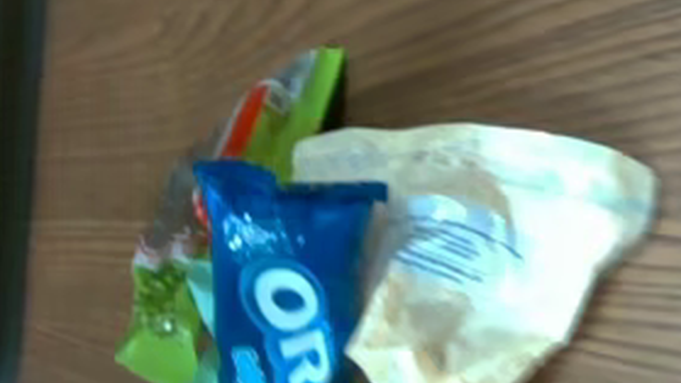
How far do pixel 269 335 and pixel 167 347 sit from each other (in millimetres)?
96

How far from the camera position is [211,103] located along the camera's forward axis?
45.9 centimetres

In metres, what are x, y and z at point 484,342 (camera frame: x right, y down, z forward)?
(0.053, 0.055, 0.284)

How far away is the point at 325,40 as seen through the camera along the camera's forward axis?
15.99 inches

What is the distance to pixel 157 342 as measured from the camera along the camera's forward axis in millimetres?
360

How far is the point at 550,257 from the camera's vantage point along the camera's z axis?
276 mm

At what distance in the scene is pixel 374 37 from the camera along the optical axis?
384mm

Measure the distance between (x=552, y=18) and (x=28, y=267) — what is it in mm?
403

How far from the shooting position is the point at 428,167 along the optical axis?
29.9 cm

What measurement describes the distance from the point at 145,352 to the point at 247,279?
121 millimetres

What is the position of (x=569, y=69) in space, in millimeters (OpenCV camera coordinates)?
(93, -50, 312)

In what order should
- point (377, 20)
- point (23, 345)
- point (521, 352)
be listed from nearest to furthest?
1. point (521, 352)
2. point (377, 20)
3. point (23, 345)

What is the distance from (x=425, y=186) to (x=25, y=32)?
392mm

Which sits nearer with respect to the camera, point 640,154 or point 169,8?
point 640,154

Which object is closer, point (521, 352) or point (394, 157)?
point (521, 352)

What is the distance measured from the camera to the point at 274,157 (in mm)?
346

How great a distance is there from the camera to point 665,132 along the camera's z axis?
11.09 inches

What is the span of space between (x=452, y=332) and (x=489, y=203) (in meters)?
0.049

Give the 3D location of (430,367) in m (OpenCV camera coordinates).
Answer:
(0.032, 0.062, 0.275)

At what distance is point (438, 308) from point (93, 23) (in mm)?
362

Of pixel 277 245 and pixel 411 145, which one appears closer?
pixel 277 245

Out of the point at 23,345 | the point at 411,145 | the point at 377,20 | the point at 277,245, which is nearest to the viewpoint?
the point at 277,245

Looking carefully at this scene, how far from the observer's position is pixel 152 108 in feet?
1.624
